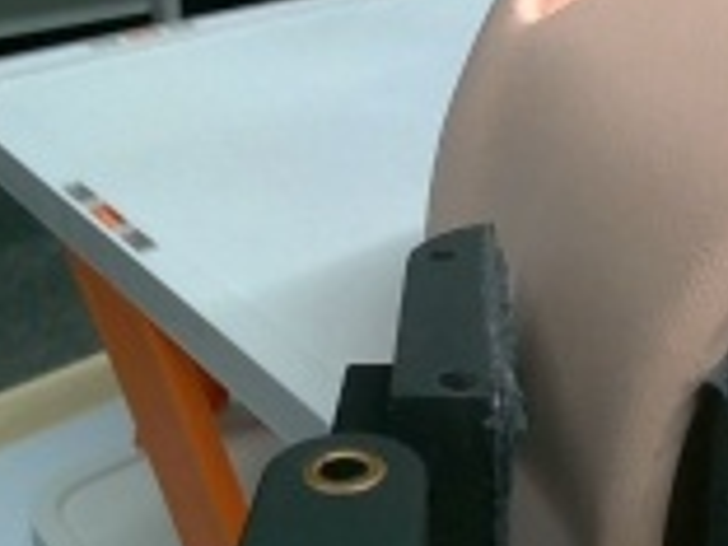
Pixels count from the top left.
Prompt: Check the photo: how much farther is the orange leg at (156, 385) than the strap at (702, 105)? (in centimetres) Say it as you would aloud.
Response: Fifteen centimetres

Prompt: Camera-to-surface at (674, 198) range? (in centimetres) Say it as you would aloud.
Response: Eight centimetres

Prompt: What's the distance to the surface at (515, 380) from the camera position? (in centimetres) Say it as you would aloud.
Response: Nine centimetres

